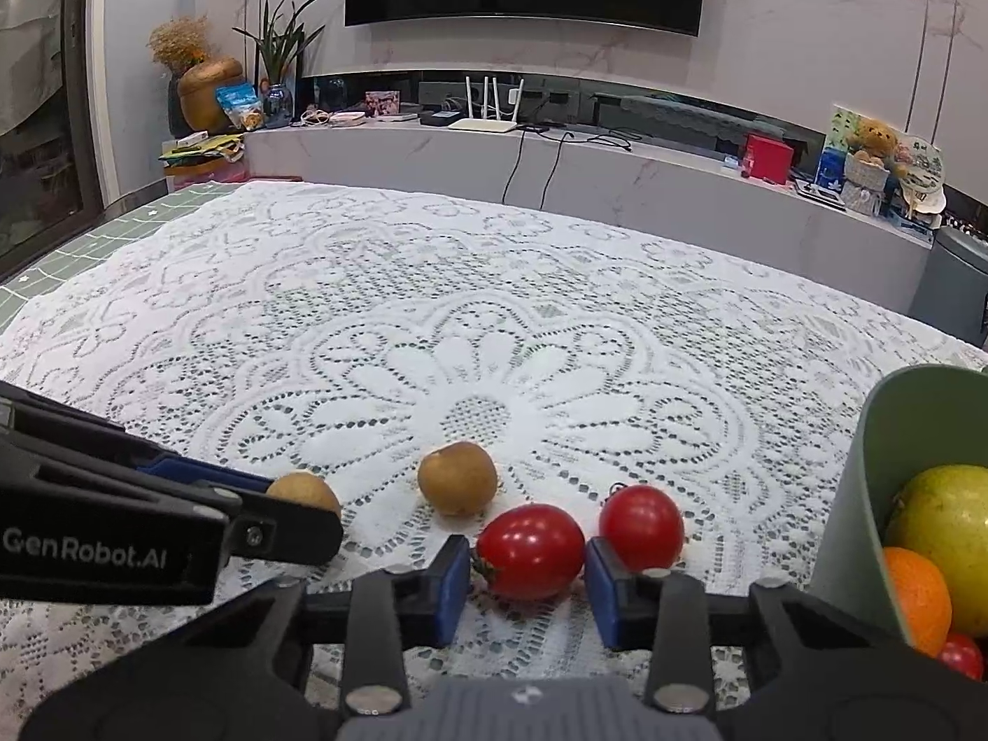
[request] Suppose a light puff of air blows the large yellow-green fruit @ (962,516) slightly toward the camera's left. Do the large yellow-green fruit @ (962,516) and the red tomato @ (530,551) end up further apart or closer together? Format: JSON
[reply] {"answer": "closer together"}
[request] If the large yellow-green fruit @ (962,516) were pushed sideways until it fit snugly against the brown fruit @ (457,478), which way would it travel in the photo, right or left? Format: JSON
[reply] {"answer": "left"}
[request] To slide the green bowl @ (923,418) away from the centre of the photo, which side of it should I push, left or right? Format: JSON
[reply] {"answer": "left"}
